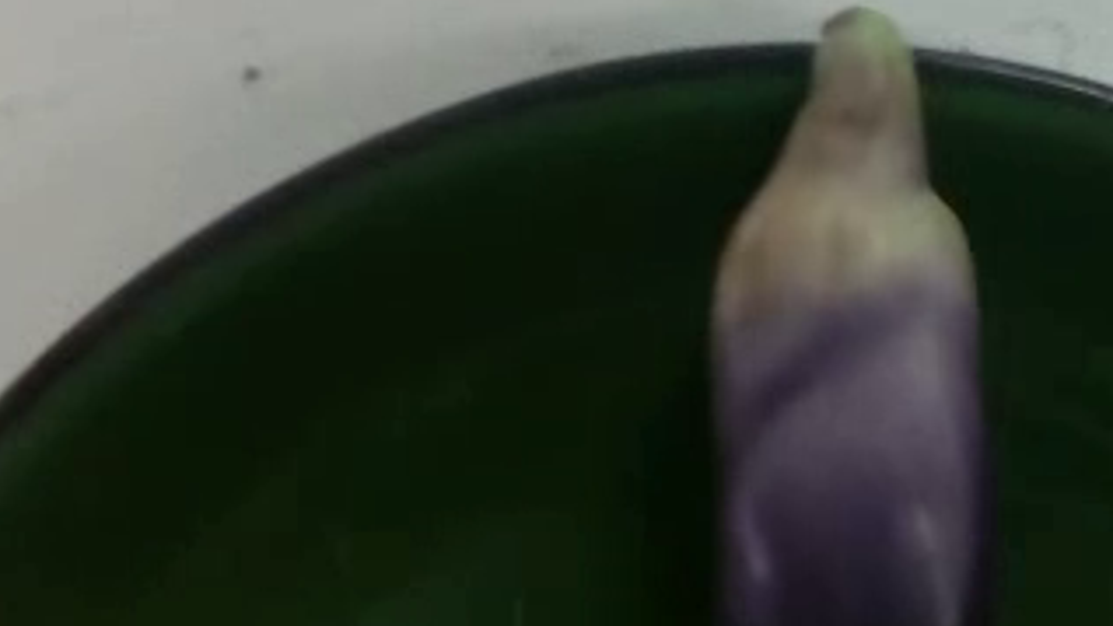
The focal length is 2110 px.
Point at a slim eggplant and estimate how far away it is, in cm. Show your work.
Pixel: (859, 463)
Edges: (726, 488), (981, 473)
Apparent span = sqrt((981 - 726)**2 + (488 - 473)**2) = 255 px
Physical span ~ 2.5 cm
Distance from the camera = focal length * physical span / apparent span = 2110 * 2.5 / 255 = 20.7 cm
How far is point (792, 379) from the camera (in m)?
0.206
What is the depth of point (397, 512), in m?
0.241
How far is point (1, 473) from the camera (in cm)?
22.7
